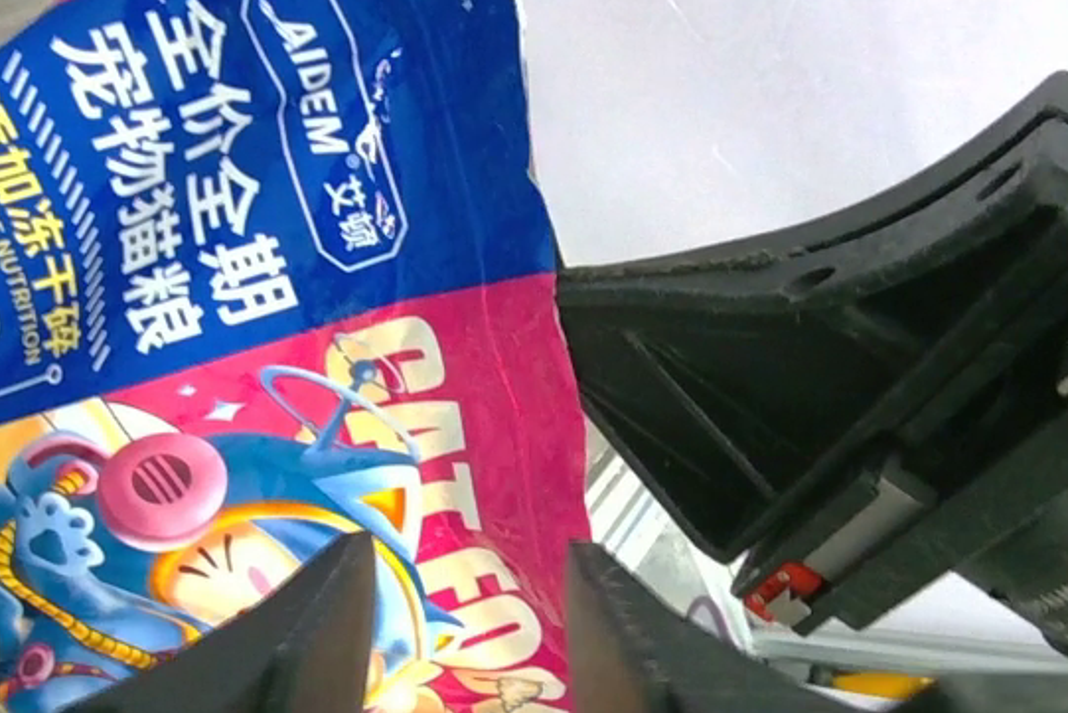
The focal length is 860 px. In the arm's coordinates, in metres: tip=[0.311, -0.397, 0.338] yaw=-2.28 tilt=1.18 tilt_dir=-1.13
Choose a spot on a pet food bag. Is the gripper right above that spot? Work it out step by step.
Pet food bag: at (147, 277)
Where the gripper would land: (145, 549)
Error right in the image ≈ -0.015 m
Error up in the image ≈ 0.069 m
Image right, in the arm's axes = (cos(yaw), sin(yaw)) = (cos(-2.28), sin(-2.28)) = (-0.651, -0.759)
Image up, in the arm's axes = (-sin(yaw), cos(yaw)) = (0.759, -0.651)
Move = error right × image right + error up × image up = -0.015 × (-0.651, -0.759) + 0.069 × (0.759, -0.651) = (0.062, -0.034) m
New position = tip + move = (0.311, -0.397) + (0.062, -0.034) = (0.373, -0.431) m
Distance to move = √(0.062² + (-0.034)²) = 0.071 m
Lined up (within 0.02 m)? 0.071 ≥ 0.02, so no
